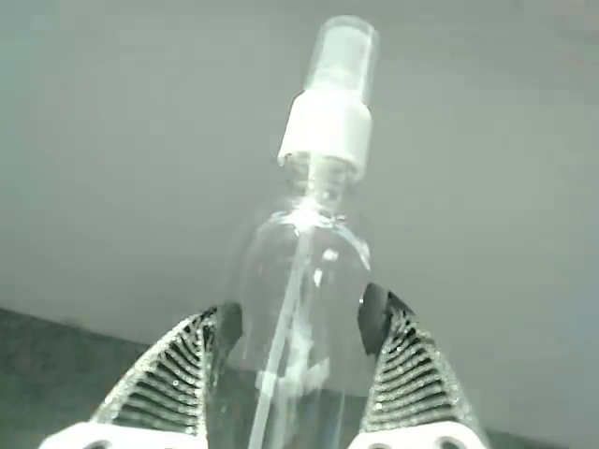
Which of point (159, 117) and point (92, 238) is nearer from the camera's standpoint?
point (159, 117)

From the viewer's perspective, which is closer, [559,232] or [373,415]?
[373,415]

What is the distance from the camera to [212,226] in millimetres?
255

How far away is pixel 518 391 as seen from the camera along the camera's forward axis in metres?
0.268

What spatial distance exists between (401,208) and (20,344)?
25.0 centimetres

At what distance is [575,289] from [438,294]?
7.5 cm

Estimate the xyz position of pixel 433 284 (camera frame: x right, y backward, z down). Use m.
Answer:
(0.073, -0.251, 0.036)

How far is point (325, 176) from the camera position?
0.132m

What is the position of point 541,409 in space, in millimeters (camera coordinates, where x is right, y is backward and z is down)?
(148, -270, 118)

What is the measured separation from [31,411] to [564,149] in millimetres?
311

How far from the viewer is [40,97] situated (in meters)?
0.242

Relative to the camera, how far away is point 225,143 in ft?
0.779

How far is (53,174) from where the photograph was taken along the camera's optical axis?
257mm

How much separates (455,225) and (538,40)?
0.099 metres

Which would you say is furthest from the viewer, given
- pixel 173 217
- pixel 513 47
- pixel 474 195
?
pixel 173 217

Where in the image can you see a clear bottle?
(300, 281)

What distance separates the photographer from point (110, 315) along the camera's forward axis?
0.935ft

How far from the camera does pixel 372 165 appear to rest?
0.231m
